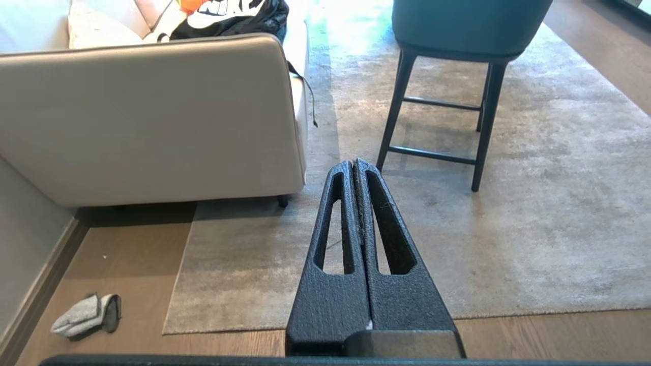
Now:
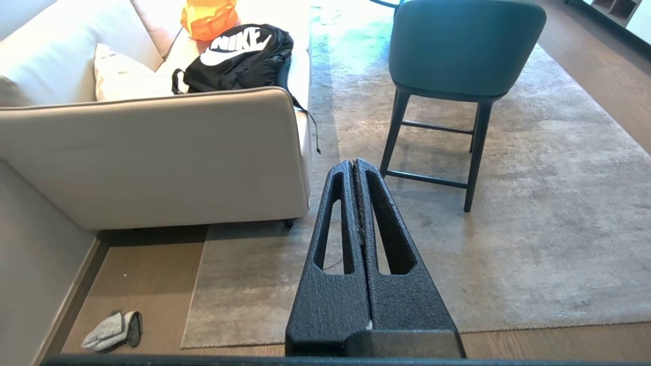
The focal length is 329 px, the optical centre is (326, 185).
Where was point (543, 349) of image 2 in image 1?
[562, 336]
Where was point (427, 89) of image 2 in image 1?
[435, 48]
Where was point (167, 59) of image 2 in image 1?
[154, 30]
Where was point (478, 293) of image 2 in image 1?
[488, 276]
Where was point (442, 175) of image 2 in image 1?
[447, 154]
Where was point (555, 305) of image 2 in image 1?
[573, 288]
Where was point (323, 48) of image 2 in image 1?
[321, 29]
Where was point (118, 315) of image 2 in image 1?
[93, 298]
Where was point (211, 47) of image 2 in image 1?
[200, 9]
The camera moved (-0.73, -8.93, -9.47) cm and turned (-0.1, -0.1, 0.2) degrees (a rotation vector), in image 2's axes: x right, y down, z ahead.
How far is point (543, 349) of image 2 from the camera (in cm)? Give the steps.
In image 1: (562, 336)
Lens distortion: small
Corrected for the turn = (562, 336) rotated by (0.1, 0.1, -0.2) degrees = (563, 335)
Disparity in x = 563 − 543 = 20 px
Pixels from centre = 563 − 326 = 237 px
Depth = (focal length × move right − pixels from centre × move ahead) ÷ disparity = (329 × (-0.73) − 237 × (-9.47)) ÷ 20 = (-240.17 − (-2244.39)) ÷ 20 = 2004.22 ÷ 20 = 100.2 cm
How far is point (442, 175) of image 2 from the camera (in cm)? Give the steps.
In image 1: (447, 154)
Lens distortion: small
Corrected for the turn = (447, 154) rotated by (0.1, 0.1, -0.2) degrees = (448, 153)
Disparity in y = 153 − 175 = -22 px
Pixels from centre = 153 − 185 = -32 px
Depth = (focal length × move down − pixels from centre × move ahead) ÷ disparity = (329 × (-8.93) − (-32) × (-9.47)) ÷ (-22) = (-2937.97 − 303.04) ÷ (-22) = -3241.01 ÷ (-22) = 147.3 cm
